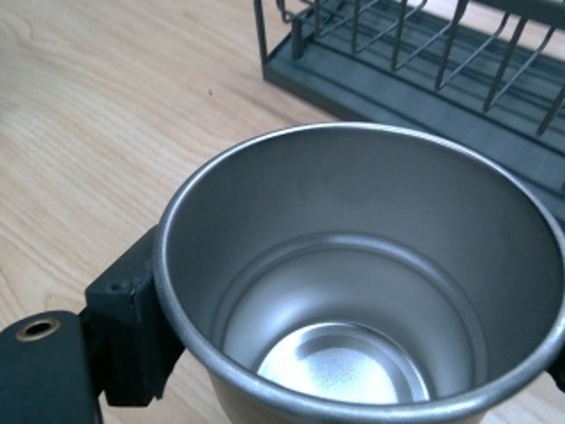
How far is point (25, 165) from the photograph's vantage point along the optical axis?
250 millimetres

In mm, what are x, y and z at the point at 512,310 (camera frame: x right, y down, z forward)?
(47, 20, 75)

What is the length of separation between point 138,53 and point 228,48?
0.073 metres

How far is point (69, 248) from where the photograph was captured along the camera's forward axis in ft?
0.688

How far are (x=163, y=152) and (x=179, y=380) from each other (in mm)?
139

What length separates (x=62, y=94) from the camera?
0.292 metres

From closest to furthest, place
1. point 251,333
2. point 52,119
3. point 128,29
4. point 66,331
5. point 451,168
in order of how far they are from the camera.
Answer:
1. point 66,331
2. point 451,168
3. point 251,333
4. point 52,119
5. point 128,29

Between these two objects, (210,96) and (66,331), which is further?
(210,96)

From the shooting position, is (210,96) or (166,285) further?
(210,96)

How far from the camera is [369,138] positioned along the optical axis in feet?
0.296

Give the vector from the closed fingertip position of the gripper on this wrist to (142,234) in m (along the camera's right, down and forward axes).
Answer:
(-0.093, 0.005, 0.100)

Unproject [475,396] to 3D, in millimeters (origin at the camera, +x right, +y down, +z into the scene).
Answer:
(25, 24, 48)

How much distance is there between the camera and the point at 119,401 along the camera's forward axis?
7.1cm

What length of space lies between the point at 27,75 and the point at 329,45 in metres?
0.233

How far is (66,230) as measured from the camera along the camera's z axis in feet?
0.711

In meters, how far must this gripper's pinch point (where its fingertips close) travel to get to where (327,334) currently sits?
0.033

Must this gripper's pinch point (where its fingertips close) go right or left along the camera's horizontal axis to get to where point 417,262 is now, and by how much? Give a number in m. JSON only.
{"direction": "right", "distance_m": 0.018}

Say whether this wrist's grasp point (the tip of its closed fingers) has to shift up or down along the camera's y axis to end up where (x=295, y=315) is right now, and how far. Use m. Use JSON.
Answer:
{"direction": "down", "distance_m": 0.025}

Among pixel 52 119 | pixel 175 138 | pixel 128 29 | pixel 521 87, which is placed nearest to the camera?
pixel 521 87

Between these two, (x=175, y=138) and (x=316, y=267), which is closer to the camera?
(x=316, y=267)

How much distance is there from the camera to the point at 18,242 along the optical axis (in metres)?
0.215

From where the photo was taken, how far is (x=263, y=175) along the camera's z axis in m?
0.092

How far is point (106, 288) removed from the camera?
6.6 cm

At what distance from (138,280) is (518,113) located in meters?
0.218

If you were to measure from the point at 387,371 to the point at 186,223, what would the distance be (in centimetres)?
7.2

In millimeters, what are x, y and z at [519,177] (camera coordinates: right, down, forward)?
(126, -18, 192)
